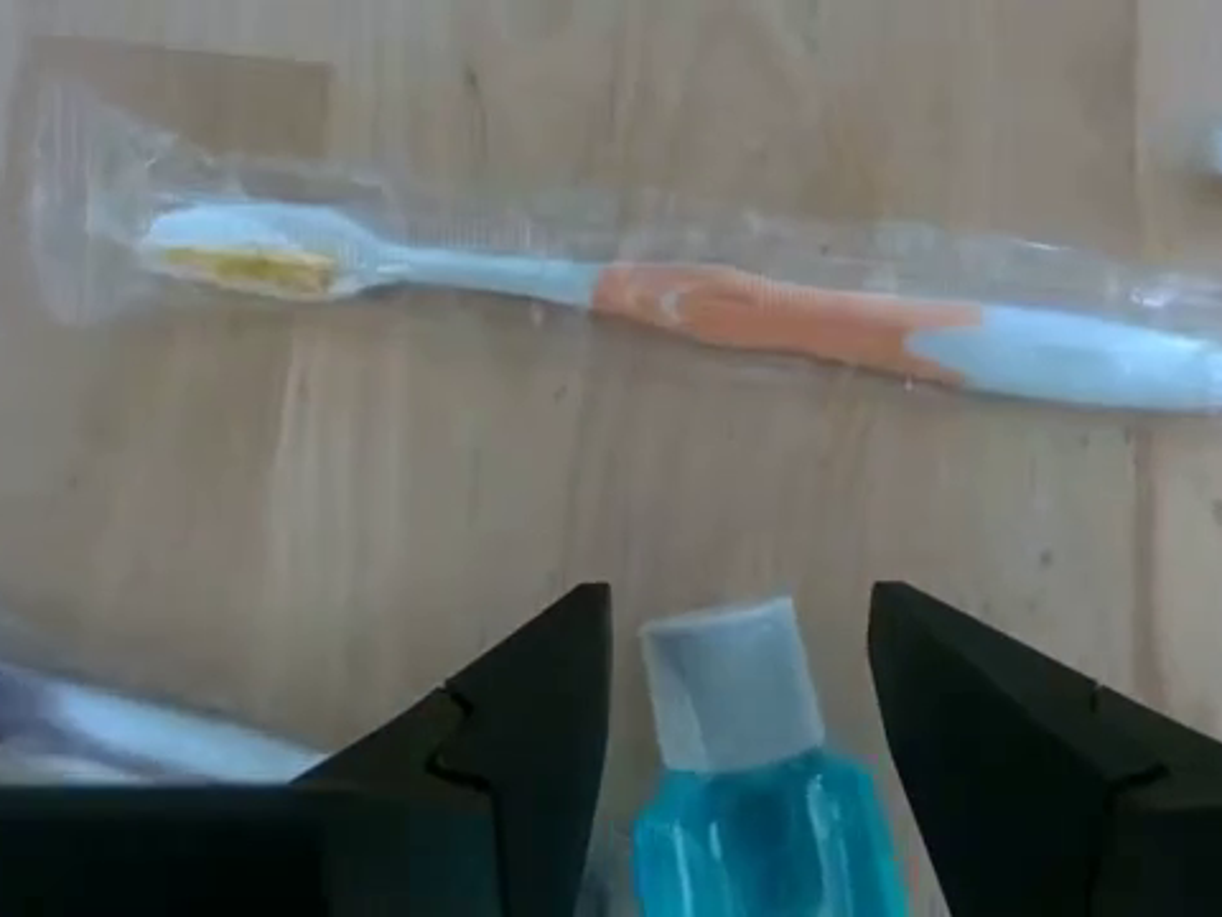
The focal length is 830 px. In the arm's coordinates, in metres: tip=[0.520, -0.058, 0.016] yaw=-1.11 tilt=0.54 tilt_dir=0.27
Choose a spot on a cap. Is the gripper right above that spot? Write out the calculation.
Cap: pixel (724, 686)
Going straight down, the gripper lands at: (734, 610)
Error right in the image ≈ -0.001 m
Error up in the image ≈ -0.009 m
Image right, in the arm's axes = (cos(yaw), sin(yaw)) = (cos(-1.11), sin(-1.11)) = (0.445, -0.896)
Image up, in the arm's axes = (-sin(yaw), cos(yaw)) = (0.896, 0.445)
Move = error right × image right + error up × image up = -0.001 × (0.445, -0.896) + (-0.009) × (0.896, 0.445) = (-0.009, -0.003) m
Goal = tip + move = (0.520, -0.058) + (-0.009, -0.003) = (0.511, -0.061) m
Length of the move = √((-0.009)² + (-0.003)²) = 0.009 m
Lined up (within 0.02 m)? 0.009 < 0.02, so yes
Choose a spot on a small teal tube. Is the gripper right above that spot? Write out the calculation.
Small teal tube: pixel (744, 816)
Going straight down, the gripper lands at: (734, 610)
Error right in the image ≈ 0.001 m
Error up in the image ≈ -0.026 m
Image right, in the arm's axes = (cos(yaw), sin(yaw)) = (cos(-1.11), sin(-1.11)) = (0.445, -0.896)
Image up, in the arm's axes = (-sin(yaw), cos(yaw)) = (0.896, 0.445)
Move = error right × image right + error up × image up = 0.001 × (0.445, -0.896) + (-0.026) × (0.896, 0.445) = (-0.023, -0.012) m
Goal = tip + move = (0.520, -0.058) + (-0.023, -0.012) = (0.497, -0.070) m
Length of the move = √((-0.023)² + (-0.012)²) = 0.026 m
Lined up (within 0.02 m)? 0.026 ≥ 0.02, so no
